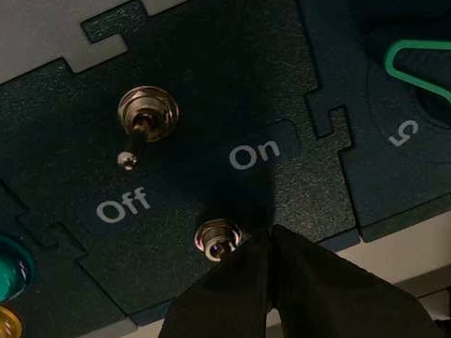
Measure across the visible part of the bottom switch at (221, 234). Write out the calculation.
Actual size ≈ 1.5 cm
Endpoints: (204, 252), (233, 223)
Size in pixels = √((233 − 204)² + (252 − 223)²) = 41 px
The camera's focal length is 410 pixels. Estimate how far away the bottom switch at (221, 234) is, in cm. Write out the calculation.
Depth = focal length × actual size / size in pixels = 410 × 1.5 / 41 = 15.0 cm
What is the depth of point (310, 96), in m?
0.123
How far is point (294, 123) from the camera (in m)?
0.127
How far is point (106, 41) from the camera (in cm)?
10.4
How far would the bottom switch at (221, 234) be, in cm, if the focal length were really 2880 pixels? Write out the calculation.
Depth = focal length × actual size / size in pixels = 2880 × 1.5 / 41 = 105.4 cm
